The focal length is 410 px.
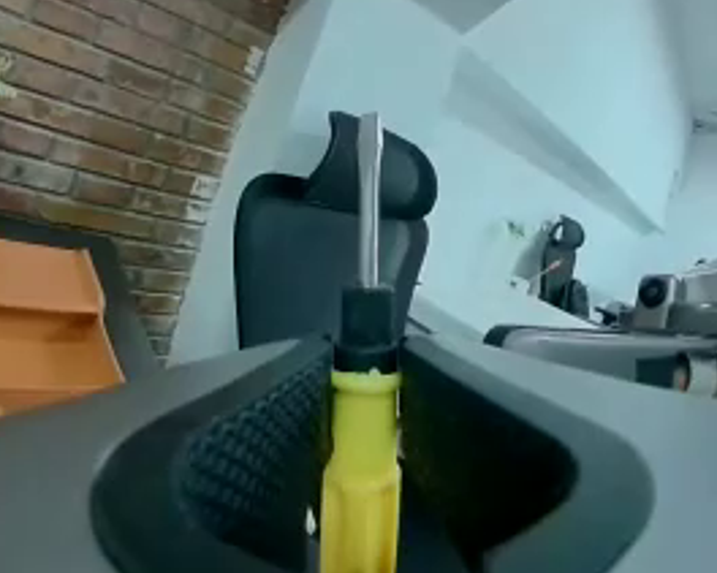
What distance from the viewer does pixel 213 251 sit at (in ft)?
2.866

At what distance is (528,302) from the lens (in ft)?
5.340

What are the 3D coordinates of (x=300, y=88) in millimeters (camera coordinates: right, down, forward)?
(-111, -361, 689)

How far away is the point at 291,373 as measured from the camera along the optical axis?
0.313 ft

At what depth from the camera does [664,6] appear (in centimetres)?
205.8

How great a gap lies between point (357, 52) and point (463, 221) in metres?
0.922

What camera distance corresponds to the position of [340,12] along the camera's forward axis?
0.657 m

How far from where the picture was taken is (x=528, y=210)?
1867 mm

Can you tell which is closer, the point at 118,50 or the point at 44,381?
the point at 44,381

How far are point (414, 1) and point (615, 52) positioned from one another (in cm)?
157.8

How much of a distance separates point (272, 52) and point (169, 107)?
0.830ft

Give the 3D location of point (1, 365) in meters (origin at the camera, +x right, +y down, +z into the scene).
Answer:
(-0.367, 0.109, 0.370)

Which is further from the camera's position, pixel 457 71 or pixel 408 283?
pixel 457 71

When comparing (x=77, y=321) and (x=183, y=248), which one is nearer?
(x=77, y=321)

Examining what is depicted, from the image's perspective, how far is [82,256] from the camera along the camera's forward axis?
1.634ft

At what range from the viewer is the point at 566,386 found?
0.079m

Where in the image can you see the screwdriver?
(357, 495)

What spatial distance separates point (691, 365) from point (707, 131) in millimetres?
5692
